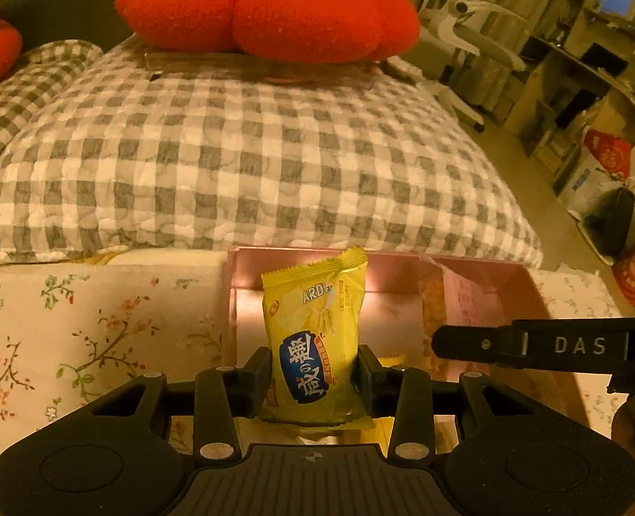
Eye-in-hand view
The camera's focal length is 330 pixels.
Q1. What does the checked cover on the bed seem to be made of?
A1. Quilted fabric

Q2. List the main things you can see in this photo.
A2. There is a black gripper, a yellow packet, a pink box, a flowered cloth, a checked bed cover, a red-orange plush object, an office chair and a desk.

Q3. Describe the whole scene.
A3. A black gripper holds a yellow snack packet over an open pink box on a flowered cloth. Behind it is a bed with a checked cover and a puffy red-orange object on top. An office chair and a cluttered desk can be seen in the background.

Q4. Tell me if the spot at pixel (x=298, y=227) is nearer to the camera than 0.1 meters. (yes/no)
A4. no

